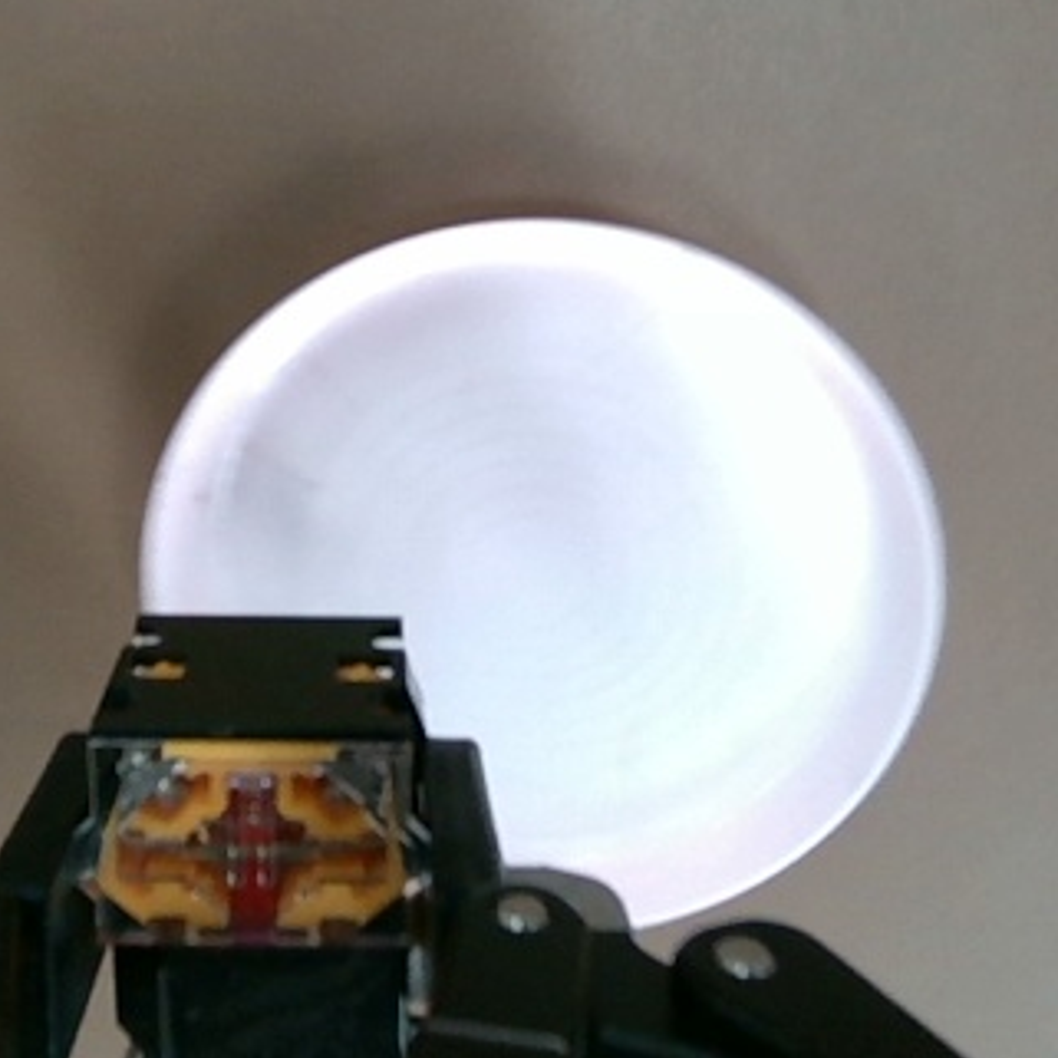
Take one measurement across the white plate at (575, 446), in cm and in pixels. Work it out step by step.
Physical size ≈ 18.0 cm
Edges: (268, 315), (895, 748)
Size in pixels = √((895 − 268)² + (748 − 315)²) = 762 px
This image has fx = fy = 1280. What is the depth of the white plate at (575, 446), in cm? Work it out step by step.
Distance from the camera = focal length × physical size ÷ size in pixels = 1280 × 18.0 ÷ 762 = 30.2 cm
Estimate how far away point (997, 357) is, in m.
0.290
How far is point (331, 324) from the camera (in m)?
0.294
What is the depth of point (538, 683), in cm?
32.0
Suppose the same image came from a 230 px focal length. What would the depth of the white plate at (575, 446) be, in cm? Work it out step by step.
Distance from the camera = focal length × physical size ÷ size in pixels = 230 × 18.0 ÷ 762 = 5.4 cm
